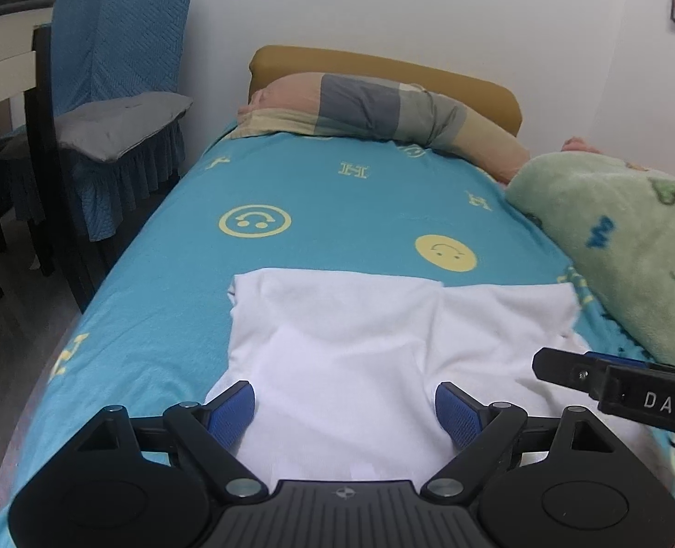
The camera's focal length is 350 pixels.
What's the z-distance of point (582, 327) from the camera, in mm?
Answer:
The depth is 297 mm.
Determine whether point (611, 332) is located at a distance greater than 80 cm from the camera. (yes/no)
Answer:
no
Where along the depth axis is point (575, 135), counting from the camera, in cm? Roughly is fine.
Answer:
It's about 100 cm away.
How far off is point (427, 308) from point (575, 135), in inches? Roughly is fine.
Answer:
51 in or so.
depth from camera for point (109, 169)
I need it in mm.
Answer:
I'd estimate 609 mm.
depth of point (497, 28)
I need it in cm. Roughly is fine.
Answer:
It's about 82 cm away.
